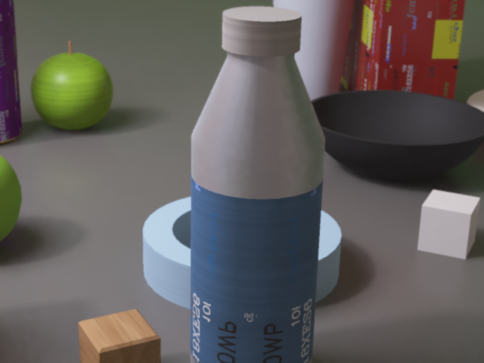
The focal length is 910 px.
Seen from the camera, of the bottle at (255, 199) and the block at (448, 224) the further one is the block.
The distance from the camera to the bowl at (398, 126) is 70.0 centimetres.
From the lens, the surface at (206, 178) is about 34.8 centimetres away.
The surface at (421, 134) has a depth from the camera of 69.1 centimetres.
